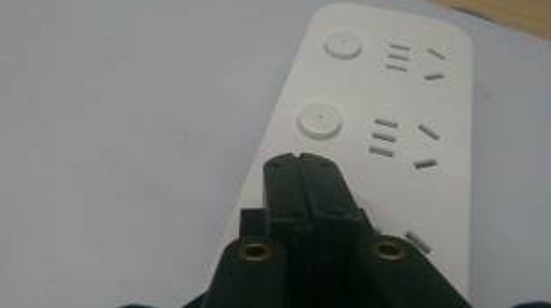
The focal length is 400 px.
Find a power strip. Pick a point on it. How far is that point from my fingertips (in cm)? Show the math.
Where the fingertips would meet: at (284, 185), depth ≈ 11.2 cm
Power strip: at (373, 110), depth ≈ 14.0 cm
Forward = object depth − fingertip depth = 14.0 − 11.2 = 2.8 cm
Right of the fingertips ≈ 3.3 cm
Down from the fingertips ≈ -2.5 cm
Distance = √(forward² + right² + down²) = √(2.8² + 3.3² + (-2.5)²) = 5.0 cm
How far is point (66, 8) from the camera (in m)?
0.224
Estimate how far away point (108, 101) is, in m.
0.182
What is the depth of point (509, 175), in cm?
16.1
